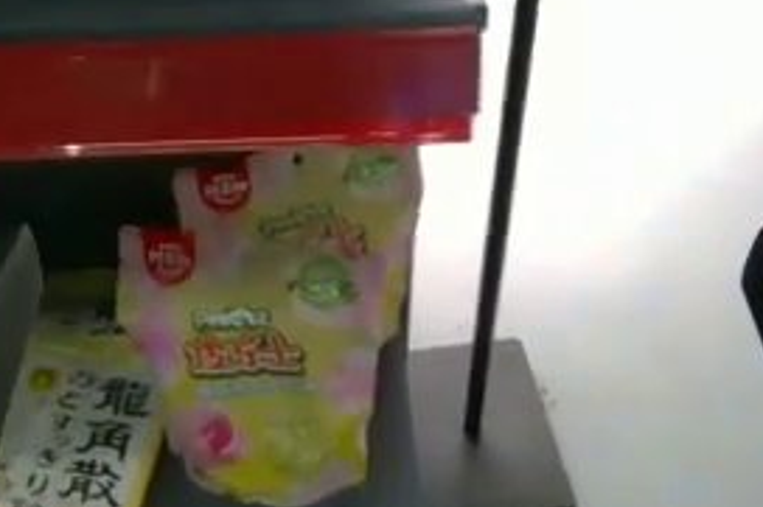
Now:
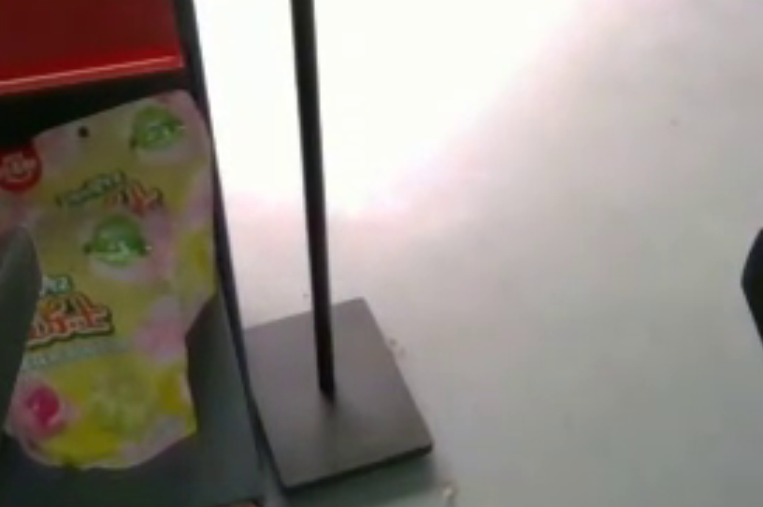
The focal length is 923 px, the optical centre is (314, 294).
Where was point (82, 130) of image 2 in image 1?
[297, 157]
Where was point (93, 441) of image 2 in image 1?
[262, 476]
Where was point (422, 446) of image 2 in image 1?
[564, 506]
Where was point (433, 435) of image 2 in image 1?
[576, 496]
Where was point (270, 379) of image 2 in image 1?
[415, 411]
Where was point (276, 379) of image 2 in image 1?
[421, 412]
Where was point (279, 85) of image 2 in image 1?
hidden
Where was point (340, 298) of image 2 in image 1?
[498, 339]
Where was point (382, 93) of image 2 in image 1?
[563, 126]
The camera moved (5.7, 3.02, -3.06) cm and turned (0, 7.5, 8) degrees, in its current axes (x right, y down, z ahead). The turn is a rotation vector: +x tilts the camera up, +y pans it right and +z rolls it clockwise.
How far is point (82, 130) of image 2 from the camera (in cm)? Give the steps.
Same point in image 1: (297, 157)
Lens distortion: small
Corrected for the turn = (297, 157) rotated by (0, -7.5, -8) degrees = (156, 168)
Shift in x = 156 − 82 = 74 px
Pixels from centre = 156 − 314 = -158 px
Depth = (focal length × move right − pixels from centre × move ahead) / shift = (923 × 5.7 − (-158) × (-3.06)) / 74 = (5261.1 − 483.48) / 74 = 4777.62 / 74 = 64.6 cm
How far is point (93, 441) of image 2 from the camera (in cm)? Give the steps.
Same point in image 1: (262, 476)
Lens distortion: small
Corrected for the turn = (262, 476) rotated by (0, -7.5, -8) degrees = (166, 493)
Shift in x = 166 − 93 = 73 px
Pixels from centre = 166 − 314 = -148 px
Depth = (focal length × move right − pixels from centre × move ahead) / shift = (923 × 5.7 − (-148) × (-3.06)) / 73 = (5261.1 − 452.88) / 73 = 4808.22 / 73 = 65.9 cm
